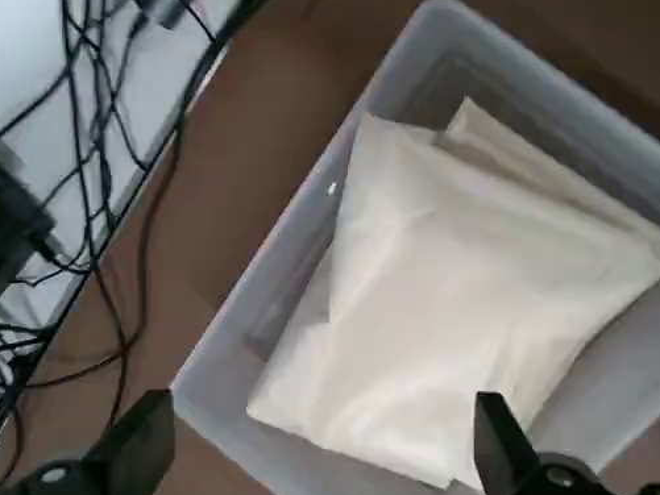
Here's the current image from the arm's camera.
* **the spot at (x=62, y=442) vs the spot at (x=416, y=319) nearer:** spot at (x=416, y=319)
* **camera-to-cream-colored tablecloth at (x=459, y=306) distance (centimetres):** 33.4
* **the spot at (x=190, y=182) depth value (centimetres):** 44.9
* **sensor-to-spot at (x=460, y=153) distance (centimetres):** 32.1
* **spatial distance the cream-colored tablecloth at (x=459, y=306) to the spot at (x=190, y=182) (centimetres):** 25.5
